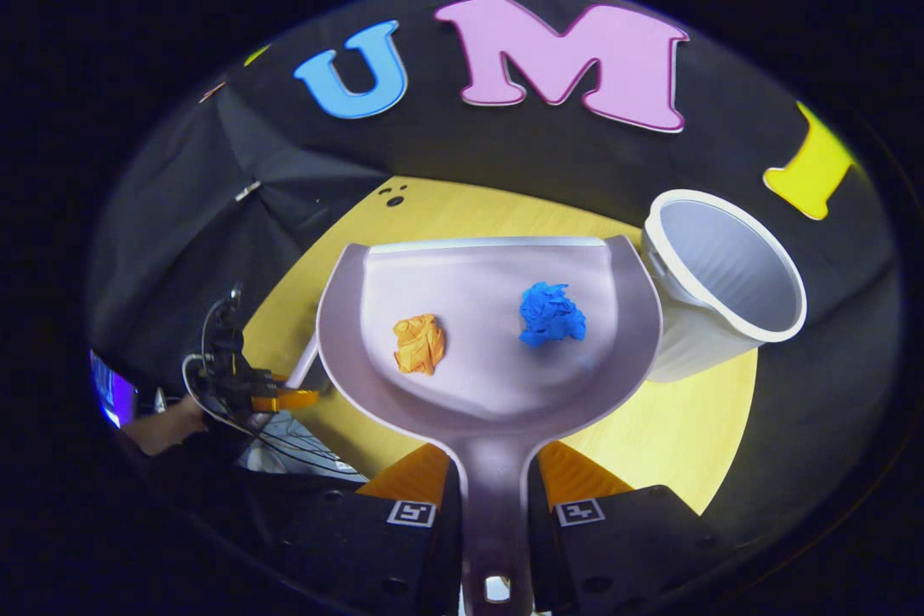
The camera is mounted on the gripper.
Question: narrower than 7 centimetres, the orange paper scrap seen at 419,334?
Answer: Yes

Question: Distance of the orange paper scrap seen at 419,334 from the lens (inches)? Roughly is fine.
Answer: Maybe 7 inches.

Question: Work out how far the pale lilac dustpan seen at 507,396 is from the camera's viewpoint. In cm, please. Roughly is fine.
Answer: Maybe 15 centimetres.

